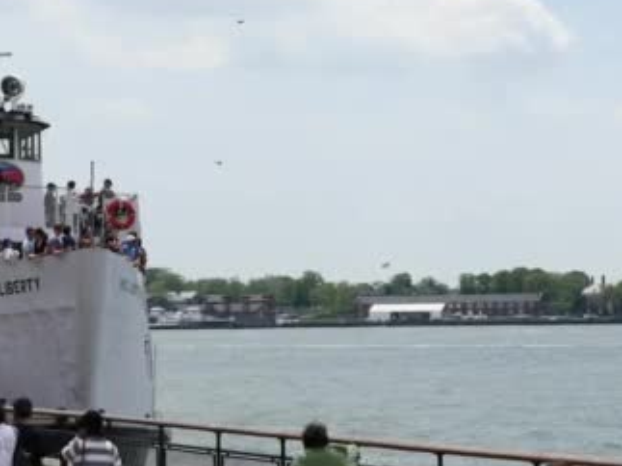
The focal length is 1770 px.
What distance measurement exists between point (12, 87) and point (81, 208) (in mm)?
7239

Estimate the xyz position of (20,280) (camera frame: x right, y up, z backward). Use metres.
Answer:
(-5.31, -0.86, -32.16)

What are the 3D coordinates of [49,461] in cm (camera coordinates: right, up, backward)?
(-325, -283, -2183)

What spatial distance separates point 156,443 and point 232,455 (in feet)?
4.67

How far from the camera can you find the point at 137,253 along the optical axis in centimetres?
3387

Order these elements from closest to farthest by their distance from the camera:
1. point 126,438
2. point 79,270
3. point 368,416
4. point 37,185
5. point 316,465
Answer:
1. point 316,465
2. point 126,438
3. point 79,270
4. point 37,185
5. point 368,416

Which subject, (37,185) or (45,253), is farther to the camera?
(37,185)

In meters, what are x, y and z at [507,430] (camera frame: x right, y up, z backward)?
(6.59, -6.64, -59.98)

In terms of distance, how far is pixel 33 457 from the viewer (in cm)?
1326

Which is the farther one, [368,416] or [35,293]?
[368,416]

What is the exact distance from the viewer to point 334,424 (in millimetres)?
62506

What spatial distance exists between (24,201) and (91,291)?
22.7 feet

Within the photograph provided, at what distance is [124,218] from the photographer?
33922 mm

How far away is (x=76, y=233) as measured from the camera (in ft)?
121

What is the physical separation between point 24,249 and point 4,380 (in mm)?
2423

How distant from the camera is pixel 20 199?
37.4 m

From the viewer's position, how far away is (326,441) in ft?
36.9

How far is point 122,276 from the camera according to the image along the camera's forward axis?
32259mm

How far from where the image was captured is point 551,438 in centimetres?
5602

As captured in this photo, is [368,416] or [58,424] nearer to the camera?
[58,424]

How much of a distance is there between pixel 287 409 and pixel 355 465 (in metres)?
60.6

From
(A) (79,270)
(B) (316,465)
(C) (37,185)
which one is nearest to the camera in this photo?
(B) (316,465)

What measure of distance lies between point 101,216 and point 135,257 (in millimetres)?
1715
